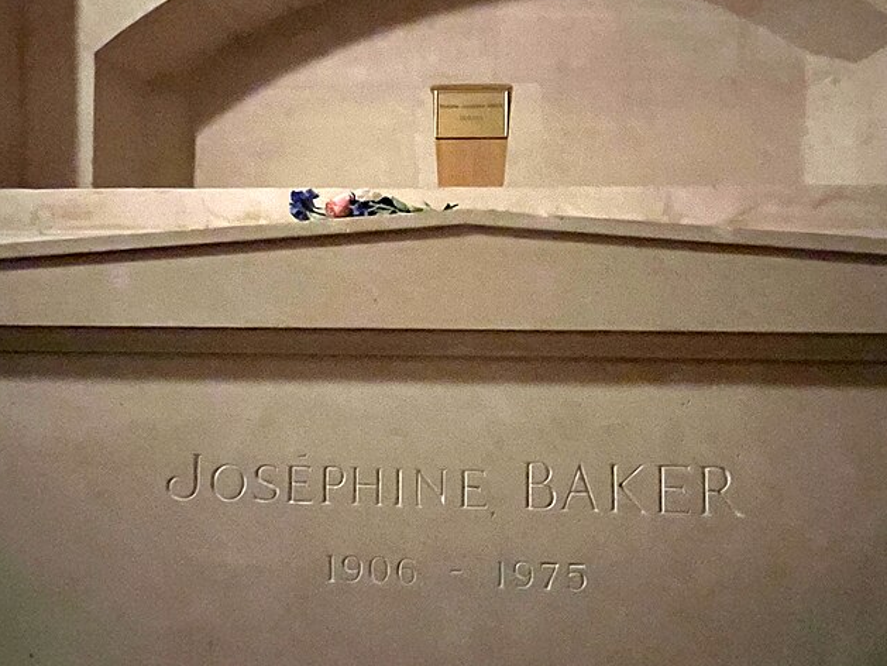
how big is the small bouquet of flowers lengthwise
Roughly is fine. 0.3m.
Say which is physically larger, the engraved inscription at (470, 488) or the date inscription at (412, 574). The engraved inscription.
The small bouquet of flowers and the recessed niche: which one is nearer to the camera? The small bouquet of flowers.
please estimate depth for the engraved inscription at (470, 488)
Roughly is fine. 1.9m.
